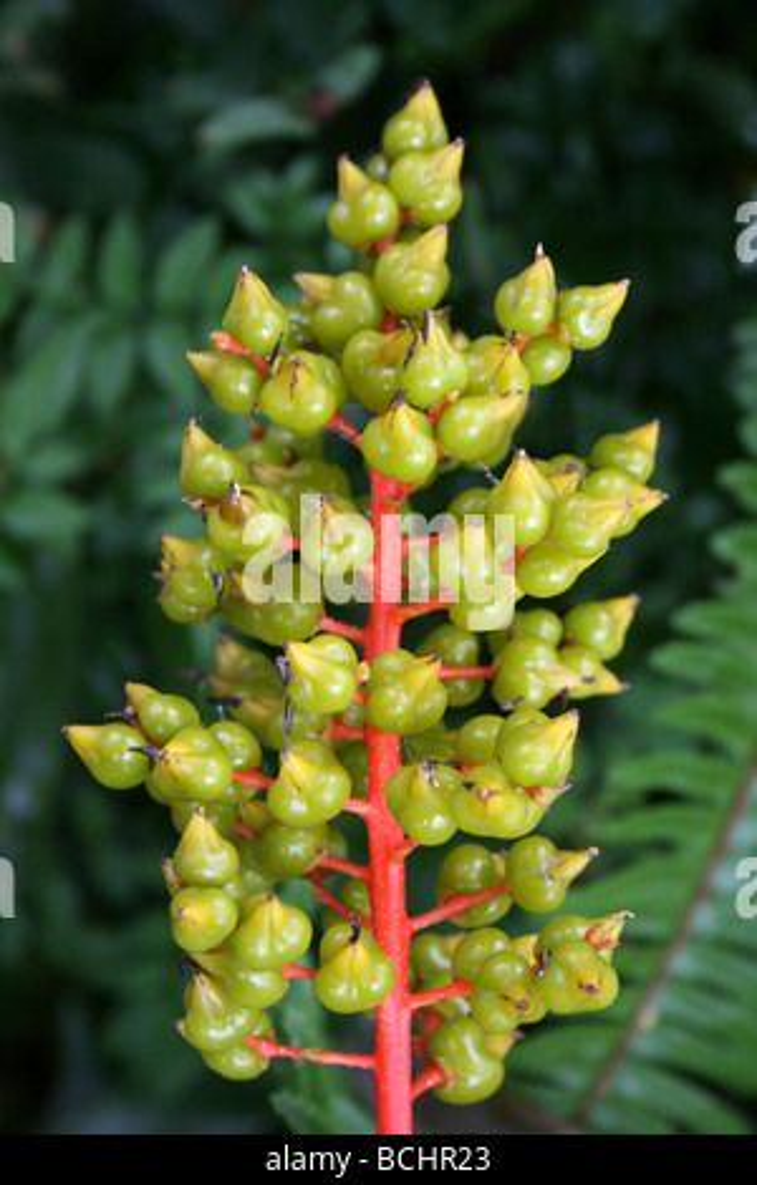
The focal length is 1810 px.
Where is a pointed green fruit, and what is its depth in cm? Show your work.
Position in the image: (523, 500)
Edges: (518, 450), (531, 545)
Size in pixels = sqrt((531 - 518)^2 + (545 - 450)^2) = 96 px
Actual size: about 1.3 cm
Distance = focal length * actual size / size in pixels = 1810 * 1.3 / 96 = 24.5 cm
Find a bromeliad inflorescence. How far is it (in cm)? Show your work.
Position in the image: (369, 651)
Edges: (377, 1128), (422, 84)
Size in pixels = sqrt((422 - 377)^2 + (1128 - 84)^2) = 1045 px
Actual size: about 14.7 cm
Distance = focal length * actual size / size in pixels = 1810 * 14.7 / 1045 = 25.5 cm
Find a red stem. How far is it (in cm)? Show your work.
Position in the image: (389, 833)
Edges: (379, 475), (394, 1130)
Size in pixels = sqrt((394 - 379)^2 + (1130 - 475)^2) = 655 px
Actual size: about 9.5 cm
Distance = focal length * actual size / size in pixels = 1810 * 9.5 / 655 = 26.3 cm
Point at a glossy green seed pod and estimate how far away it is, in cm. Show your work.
Position in the image: (432, 366)
Edges: (425, 409), (440, 318)
Size in pixels = sqrt((440 - 425)^2 + (409 - 318)^2) = 92 px
Actual size: about 1.2 cm
Distance = focal length * actual size / size in pixels = 1810 * 1.2 / 92 = 23.6 cm
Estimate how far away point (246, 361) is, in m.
0.26
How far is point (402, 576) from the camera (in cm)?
26.3
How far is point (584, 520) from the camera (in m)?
0.24
